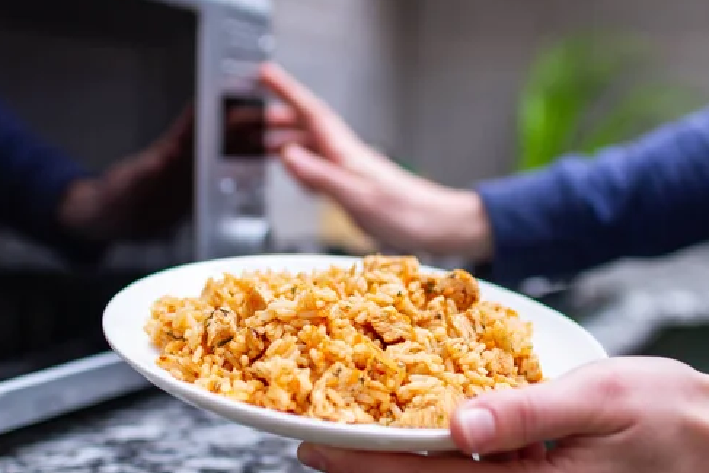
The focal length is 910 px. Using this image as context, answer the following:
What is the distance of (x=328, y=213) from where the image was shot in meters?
1.64

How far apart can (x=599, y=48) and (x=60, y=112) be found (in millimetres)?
1800

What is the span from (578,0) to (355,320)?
2.07 meters

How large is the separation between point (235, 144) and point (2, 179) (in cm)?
31

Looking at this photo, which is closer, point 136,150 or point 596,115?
point 136,150

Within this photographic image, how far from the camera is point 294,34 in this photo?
5.25 feet

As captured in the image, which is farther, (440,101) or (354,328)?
(440,101)

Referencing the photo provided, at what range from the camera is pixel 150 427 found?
0.80m

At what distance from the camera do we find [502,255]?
1.14 m

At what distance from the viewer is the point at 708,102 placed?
2319 millimetres

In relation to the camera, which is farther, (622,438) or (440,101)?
(440,101)

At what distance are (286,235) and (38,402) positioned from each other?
3.06 ft

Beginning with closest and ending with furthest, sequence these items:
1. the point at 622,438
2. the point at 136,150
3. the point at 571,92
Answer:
the point at 622,438 → the point at 136,150 → the point at 571,92

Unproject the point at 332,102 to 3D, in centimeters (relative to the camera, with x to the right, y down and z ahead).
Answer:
(-4, -26, 178)

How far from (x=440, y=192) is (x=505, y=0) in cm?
141

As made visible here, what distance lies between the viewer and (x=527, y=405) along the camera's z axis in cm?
45

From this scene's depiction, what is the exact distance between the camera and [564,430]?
1.51 feet

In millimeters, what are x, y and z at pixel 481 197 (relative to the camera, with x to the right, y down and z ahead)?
(160, -50, 1157)

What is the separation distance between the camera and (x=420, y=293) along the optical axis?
23.6 inches

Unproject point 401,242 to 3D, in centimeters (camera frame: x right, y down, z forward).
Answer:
(6, 1, 117)

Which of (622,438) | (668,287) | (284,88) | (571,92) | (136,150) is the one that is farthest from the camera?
(571,92)

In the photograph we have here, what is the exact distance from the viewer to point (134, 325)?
555mm

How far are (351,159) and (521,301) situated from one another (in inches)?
22.1
